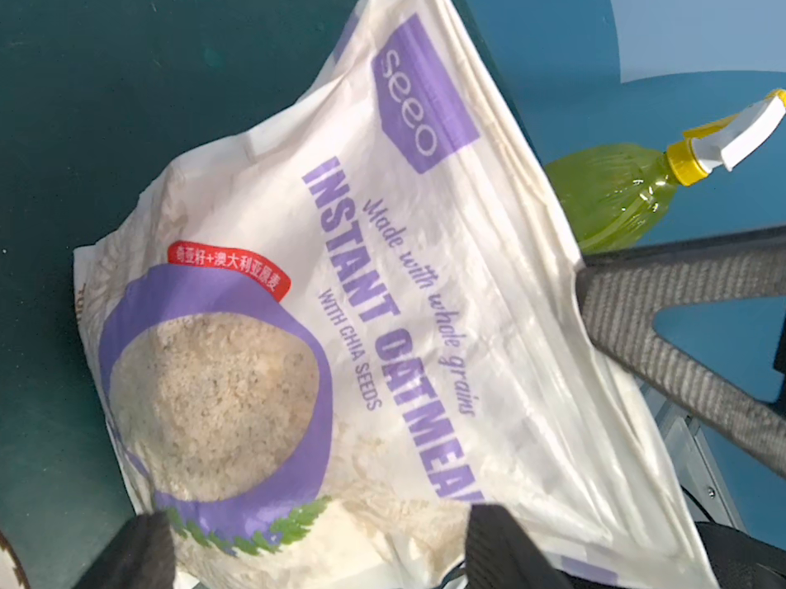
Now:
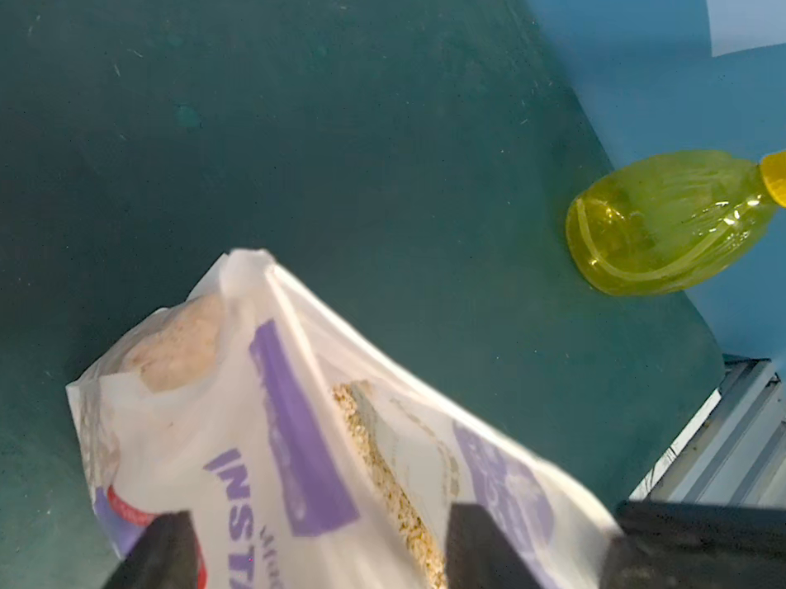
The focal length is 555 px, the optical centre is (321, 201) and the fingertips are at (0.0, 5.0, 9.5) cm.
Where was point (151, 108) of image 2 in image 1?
[182, 44]
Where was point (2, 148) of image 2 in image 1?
[54, 51]
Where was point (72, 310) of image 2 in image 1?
[110, 201]
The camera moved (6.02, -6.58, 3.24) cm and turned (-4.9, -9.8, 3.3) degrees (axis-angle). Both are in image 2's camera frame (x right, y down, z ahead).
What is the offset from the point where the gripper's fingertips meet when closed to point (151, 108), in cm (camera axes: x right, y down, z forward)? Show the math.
Match in image 1: (182, 44)
Lens distortion: small
With the camera's turn undone = (182, 44) rotated by (4.9, 9.8, -3.3) degrees = (267, 2)
Disparity in x = 267 - 151 = 116 px
Pixels from centre = 267 - 321 = -54 px
Depth = (focal length * move right - pixels from centre * move ahead) / disparity = (555 * 6.02 - (-54) * 3.24) / 116 = (3341.1 - (-174.96)) / 116 = 3516.06 / 116 = 30.3 cm
Right of the camera ≈ -9.3 cm
Down from the camera ≈ -4.8 cm
From the fingertips = (right, down, depth) - fingertips = (-9.3, -4.8, 30.3) - (0.0, 5.0, 9.5) = (-9.3, -9.8, 20.8) cm
If I closed now, would that point be between the fingertips? no
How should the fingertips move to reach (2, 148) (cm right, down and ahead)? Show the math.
Match in image 1: (54, 51)
Lens distortion: small
With the camera's turn undone = (54, 51) rotated by (4.9, 9.8, -3.3) degrees = (149, 23)
Disparity in x = 149 - 2 = 147 px
Pixels from centre = 149 - 321 = -172 px
Depth = (focal length * move right - pixels from centre * move ahead) / disparity = (555 * 6.02 - (-172) * 3.24) / 147 = (3341.1 - (-557.28)) / 147 = 3898.38 / 147 = 26.5 cm
Right of the camera = (x - centre x) * depth / focal length = (2 - 321) * 26.5 / 555 = -15.2 cm
Down from the camera = (y - centre y) * depth / focal length = (148 - 201) * 26.5 / 555 = -2.5 cm
From the fingertips = (right, down, depth) - fingertips = (-15.2, -2.5, 26.5) - (0.0, 5.0, 9.5) = (-15.2, -7.5, 17.0) cm
If I closed now, would that point be between the fingertips? no
